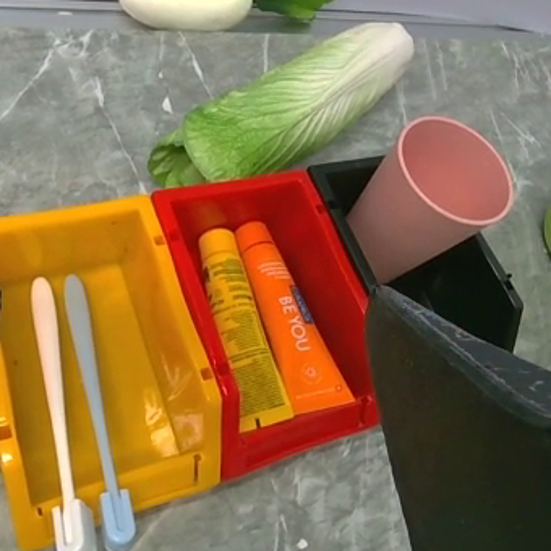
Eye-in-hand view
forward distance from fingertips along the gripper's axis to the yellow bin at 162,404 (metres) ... 0.094
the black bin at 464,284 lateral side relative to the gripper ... right
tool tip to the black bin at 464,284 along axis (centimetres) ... 19.6
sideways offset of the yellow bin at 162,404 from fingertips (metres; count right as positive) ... -0.024
